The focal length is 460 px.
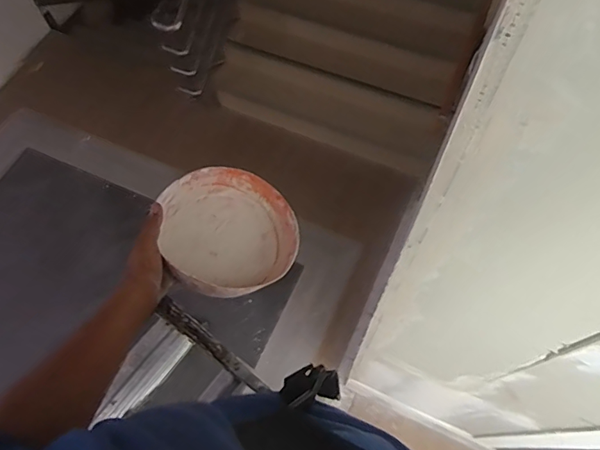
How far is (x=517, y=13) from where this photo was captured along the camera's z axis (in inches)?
14.34

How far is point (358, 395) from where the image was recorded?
86.26 inches

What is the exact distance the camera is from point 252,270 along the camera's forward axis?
683mm

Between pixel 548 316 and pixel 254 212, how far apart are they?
56.3cm

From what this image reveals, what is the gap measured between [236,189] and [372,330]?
0.676 metres

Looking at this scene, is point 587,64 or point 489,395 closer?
point 587,64

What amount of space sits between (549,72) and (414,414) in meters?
1.808

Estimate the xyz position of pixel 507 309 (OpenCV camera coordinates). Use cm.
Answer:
(40.1, 16.3, 88.0)

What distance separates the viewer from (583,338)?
797mm

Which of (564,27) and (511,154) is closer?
(564,27)

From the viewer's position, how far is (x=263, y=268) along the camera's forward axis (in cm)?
68.9

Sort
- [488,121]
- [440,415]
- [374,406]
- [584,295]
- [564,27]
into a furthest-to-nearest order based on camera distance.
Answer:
[374,406], [440,415], [584,295], [488,121], [564,27]

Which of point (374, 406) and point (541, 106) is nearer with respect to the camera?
point (541, 106)

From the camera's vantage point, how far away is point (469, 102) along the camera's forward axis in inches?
18.32

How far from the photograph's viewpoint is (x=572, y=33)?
0.360 metres

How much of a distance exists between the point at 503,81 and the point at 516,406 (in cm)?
122.9

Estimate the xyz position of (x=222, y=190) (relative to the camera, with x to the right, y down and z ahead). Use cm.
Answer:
(-12.3, -5.5, 72.4)

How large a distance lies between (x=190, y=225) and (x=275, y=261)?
0.455 feet

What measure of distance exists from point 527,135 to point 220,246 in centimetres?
43.2

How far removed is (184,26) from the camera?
263.1cm

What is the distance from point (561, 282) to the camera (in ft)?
2.300

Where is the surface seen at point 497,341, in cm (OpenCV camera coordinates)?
(45.3, 26.6, 104.2)

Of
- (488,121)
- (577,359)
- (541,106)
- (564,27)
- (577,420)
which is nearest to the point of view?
(564,27)
